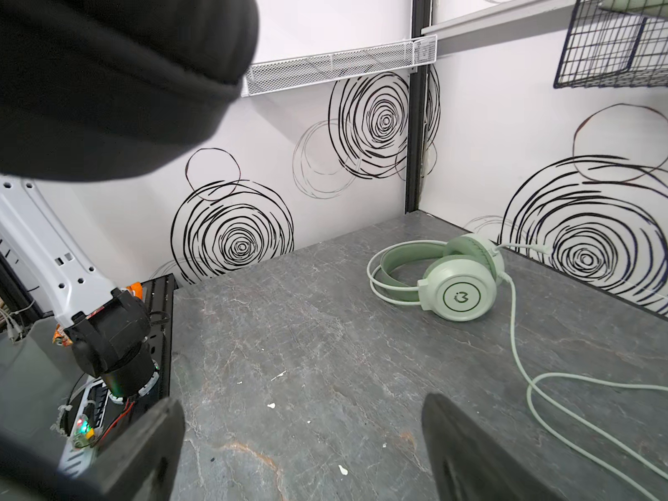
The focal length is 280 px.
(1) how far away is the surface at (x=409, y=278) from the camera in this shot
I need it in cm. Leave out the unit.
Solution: 59.3
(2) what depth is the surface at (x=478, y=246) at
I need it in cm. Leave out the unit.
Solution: 49.3
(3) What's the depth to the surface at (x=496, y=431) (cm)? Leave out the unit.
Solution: 34.2
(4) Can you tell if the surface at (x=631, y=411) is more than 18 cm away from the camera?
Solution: Yes
